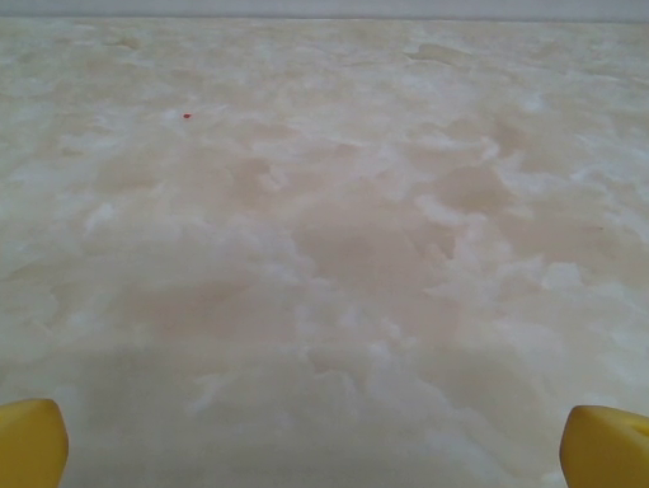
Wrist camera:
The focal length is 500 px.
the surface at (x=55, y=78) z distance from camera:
30.8 cm
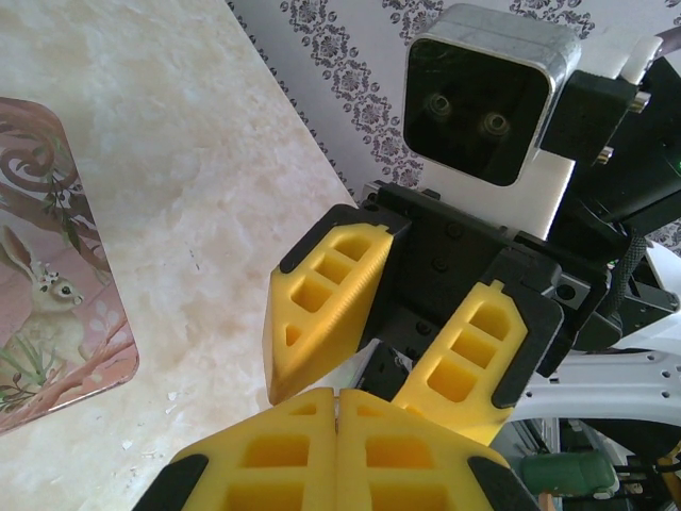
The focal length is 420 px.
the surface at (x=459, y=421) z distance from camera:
10.3 cm
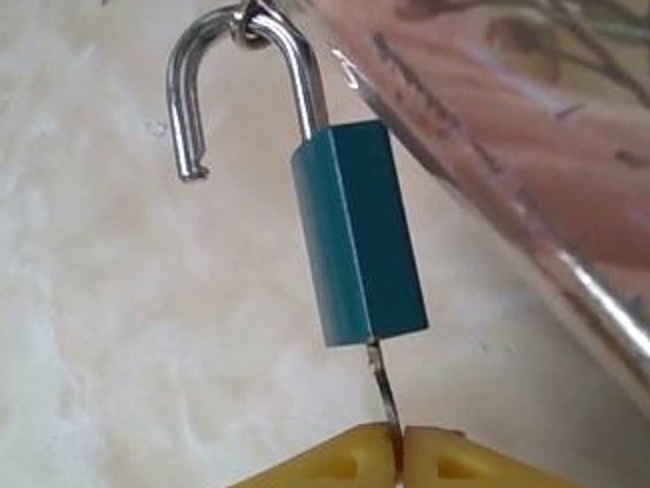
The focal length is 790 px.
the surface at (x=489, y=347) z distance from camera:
13.2 cm
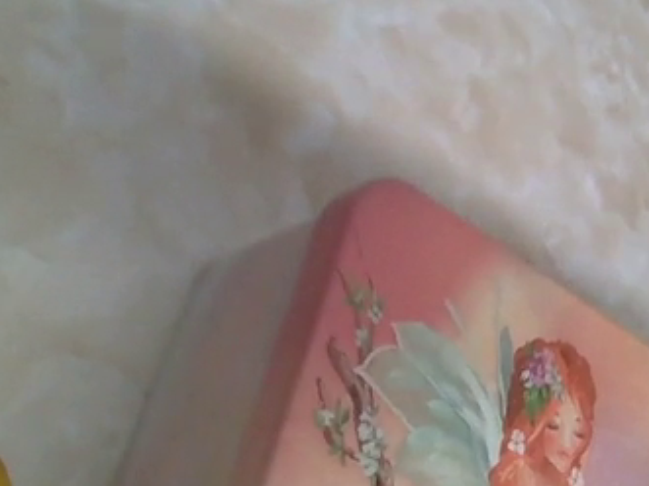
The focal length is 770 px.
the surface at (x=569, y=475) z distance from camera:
18.9 cm
